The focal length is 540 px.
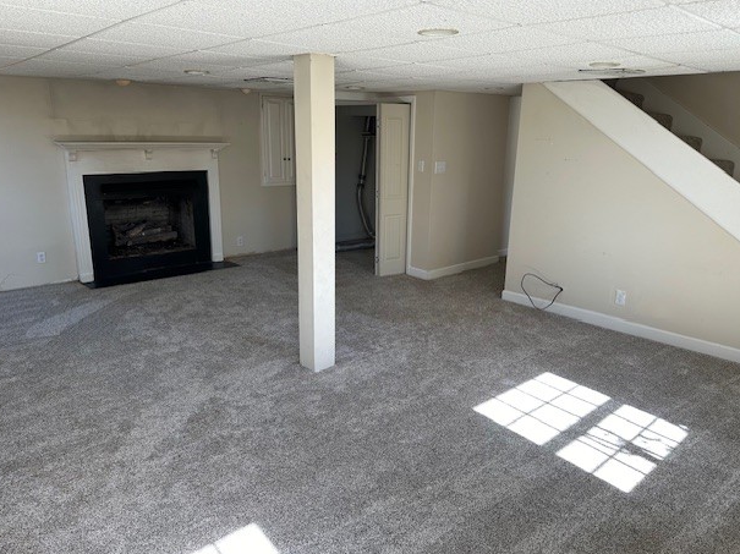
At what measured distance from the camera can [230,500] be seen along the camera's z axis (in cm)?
243

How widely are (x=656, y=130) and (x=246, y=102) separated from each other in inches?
178

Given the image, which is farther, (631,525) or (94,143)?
(94,143)

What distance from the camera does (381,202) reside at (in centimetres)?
598

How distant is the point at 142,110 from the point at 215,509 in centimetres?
476

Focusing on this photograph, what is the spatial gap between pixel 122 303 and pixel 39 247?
120cm

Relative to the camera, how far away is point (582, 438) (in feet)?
9.77

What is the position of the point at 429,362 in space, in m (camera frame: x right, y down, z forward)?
(0.43, 0.62, 3.92)

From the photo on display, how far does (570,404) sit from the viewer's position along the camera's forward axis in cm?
335

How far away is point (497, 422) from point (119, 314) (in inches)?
134

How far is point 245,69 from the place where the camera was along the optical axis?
3.99 m

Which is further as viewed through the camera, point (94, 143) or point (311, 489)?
point (94, 143)

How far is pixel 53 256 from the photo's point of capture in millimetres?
5550

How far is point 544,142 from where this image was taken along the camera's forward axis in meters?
4.86

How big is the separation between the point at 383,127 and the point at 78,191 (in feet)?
10.4

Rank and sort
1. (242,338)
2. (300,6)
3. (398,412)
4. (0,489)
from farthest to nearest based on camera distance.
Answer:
1. (242,338)
2. (398,412)
3. (0,489)
4. (300,6)

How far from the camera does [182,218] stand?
6617 mm

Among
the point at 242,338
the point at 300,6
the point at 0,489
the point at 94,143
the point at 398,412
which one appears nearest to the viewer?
the point at 300,6

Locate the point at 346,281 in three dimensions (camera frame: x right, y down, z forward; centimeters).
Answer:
(-25, 5, 593)

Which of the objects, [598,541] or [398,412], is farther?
[398,412]

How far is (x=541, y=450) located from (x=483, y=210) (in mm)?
4026

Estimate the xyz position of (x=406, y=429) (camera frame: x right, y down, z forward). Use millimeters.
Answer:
(205, 853, 3030)

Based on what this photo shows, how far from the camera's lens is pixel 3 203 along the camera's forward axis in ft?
16.9
